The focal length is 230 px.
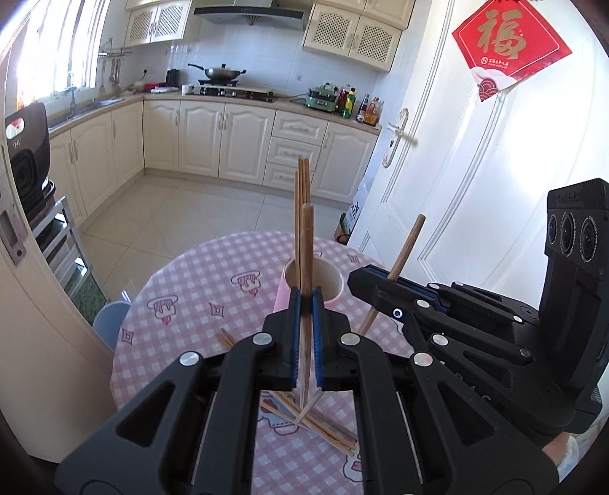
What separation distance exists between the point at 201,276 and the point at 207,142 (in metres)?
1.681

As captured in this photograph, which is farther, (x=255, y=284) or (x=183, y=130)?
(x=183, y=130)

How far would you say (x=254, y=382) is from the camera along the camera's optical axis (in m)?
0.061

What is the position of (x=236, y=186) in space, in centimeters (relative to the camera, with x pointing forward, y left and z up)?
(194.8, 60.5, 42.1)

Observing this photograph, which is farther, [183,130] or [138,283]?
[183,130]

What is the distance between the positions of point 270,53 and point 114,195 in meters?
1.826

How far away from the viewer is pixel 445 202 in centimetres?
54.6

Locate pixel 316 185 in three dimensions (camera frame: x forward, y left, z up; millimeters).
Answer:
(1945, -80, 414)

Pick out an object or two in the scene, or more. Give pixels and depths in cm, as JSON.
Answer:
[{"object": "round pink-checked table", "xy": [182, 289], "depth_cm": 33.7}]

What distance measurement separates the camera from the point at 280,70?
5.775 ft

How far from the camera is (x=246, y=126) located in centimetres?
163.4

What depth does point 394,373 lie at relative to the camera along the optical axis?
0.213 feet

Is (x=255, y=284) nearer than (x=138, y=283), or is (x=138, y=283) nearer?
(x=255, y=284)

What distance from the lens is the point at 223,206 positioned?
5.601 ft

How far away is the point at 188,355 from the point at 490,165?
60.6cm

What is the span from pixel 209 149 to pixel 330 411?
1942 millimetres

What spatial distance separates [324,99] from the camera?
1.624 metres

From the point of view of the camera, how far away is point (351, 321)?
0.370 meters
